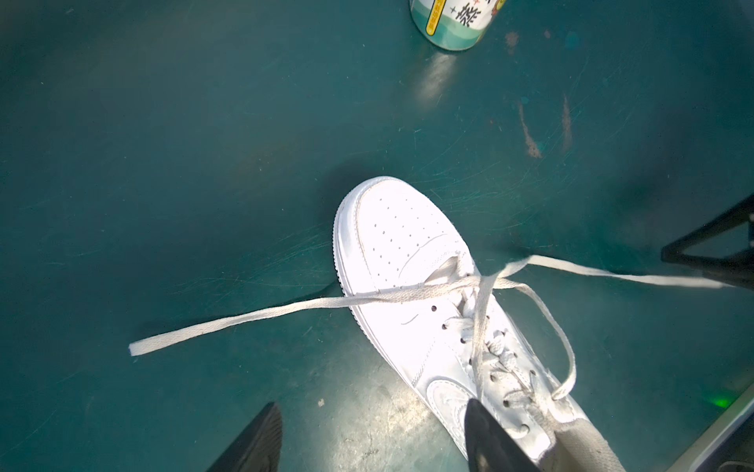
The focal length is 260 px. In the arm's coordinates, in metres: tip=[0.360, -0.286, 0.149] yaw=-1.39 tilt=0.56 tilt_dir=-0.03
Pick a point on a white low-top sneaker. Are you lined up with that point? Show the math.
White low-top sneaker: at (407, 253)
Going straight down, the gripper lands at: (348, 336)
Gap right in the image ~ 0.038 m
Gap up in the image ~ 0.062 m
Image right, in the arm's axes = (cos(yaw), sin(yaw)) = (cos(-1.39), sin(-1.39)) = (0.180, -0.984)
Image up, in the arm's axes = (-sin(yaw), cos(yaw)) = (0.984, 0.180)
Move = gap right * image right + gap up * image up = 0.038 * (0.180, -0.984) + 0.062 * (0.984, 0.180) = (0.068, -0.026) m
New position = tip + move = (0.360, -0.286) + (0.068, -0.026) = (0.428, -0.312) m
Distance to move = sqrt(0.068**2 + (-0.026)**2) = 0.073 m
Lined up (within 0.02 m)? 0.073 >= 0.02, so no
